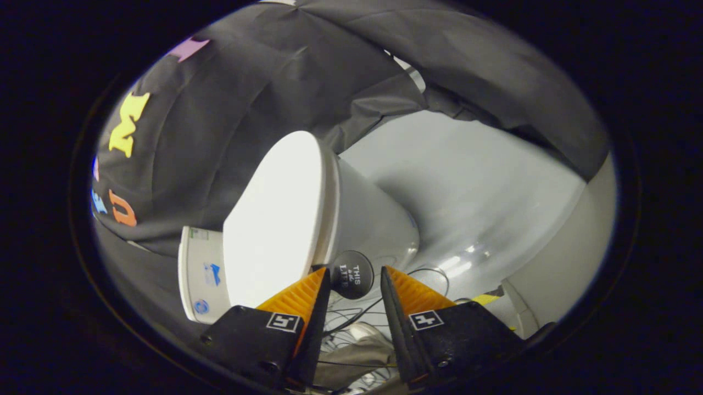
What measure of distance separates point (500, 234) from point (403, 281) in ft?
1.389

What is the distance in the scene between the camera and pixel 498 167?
40.8 centimetres

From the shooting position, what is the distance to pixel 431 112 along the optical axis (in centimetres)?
64.9

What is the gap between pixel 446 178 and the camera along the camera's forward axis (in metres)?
0.519

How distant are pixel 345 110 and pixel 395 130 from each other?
30.0 cm

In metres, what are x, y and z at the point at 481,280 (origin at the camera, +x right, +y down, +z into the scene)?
(0.332, 0.245, 0.329)

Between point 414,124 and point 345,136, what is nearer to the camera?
point 414,124

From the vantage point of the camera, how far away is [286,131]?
0.818 m

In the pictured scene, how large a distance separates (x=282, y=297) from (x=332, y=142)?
0.959 metres

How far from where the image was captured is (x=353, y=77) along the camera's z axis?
0.608 metres

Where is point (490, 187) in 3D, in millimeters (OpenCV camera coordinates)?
(395, -43, 411)

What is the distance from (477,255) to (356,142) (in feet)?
2.569

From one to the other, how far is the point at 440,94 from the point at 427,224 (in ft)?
2.071

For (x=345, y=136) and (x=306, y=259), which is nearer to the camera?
(x=306, y=259)

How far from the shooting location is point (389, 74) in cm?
57.4

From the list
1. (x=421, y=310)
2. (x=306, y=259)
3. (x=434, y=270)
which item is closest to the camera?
(x=421, y=310)

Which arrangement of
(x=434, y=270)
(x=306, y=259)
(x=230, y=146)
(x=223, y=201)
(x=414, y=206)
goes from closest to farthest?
(x=306, y=259)
(x=434, y=270)
(x=414, y=206)
(x=230, y=146)
(x=223, y=201)

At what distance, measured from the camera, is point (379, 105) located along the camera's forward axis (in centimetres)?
73.0

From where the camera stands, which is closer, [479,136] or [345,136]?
[479,136]

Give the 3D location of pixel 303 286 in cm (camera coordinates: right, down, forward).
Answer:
(-3.8, 7.1, 10.8)

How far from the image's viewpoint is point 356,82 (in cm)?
63.2

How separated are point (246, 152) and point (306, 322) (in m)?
0.963

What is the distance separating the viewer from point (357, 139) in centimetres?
89.5
